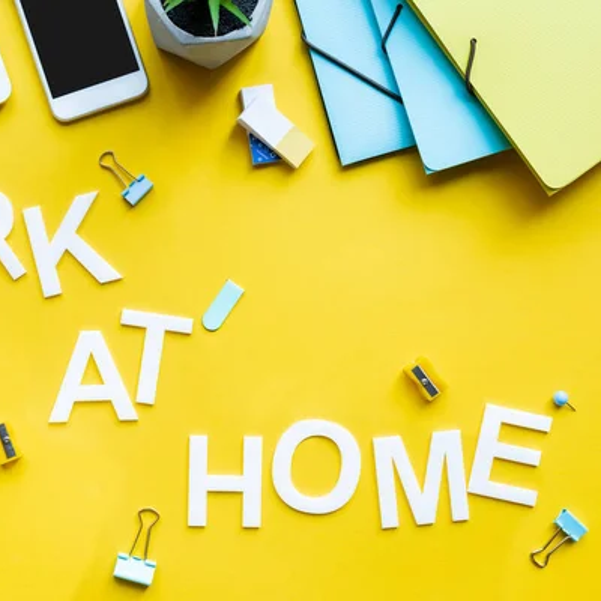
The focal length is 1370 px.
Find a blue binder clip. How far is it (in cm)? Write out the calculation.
Position in the image: (135, 562)
Opposite edges: (131, 582), (151, 508)
Apparent size = √((151 − 131)² + (582 − 508)²) = 77 px
Real size ≈ 4.8 cm
Distance = focal length × real size / apparent size = 1370 × 4.8 / 77 = 85.4 cm
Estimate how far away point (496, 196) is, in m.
0.868
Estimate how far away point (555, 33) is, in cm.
83.6
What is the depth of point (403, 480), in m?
0.867
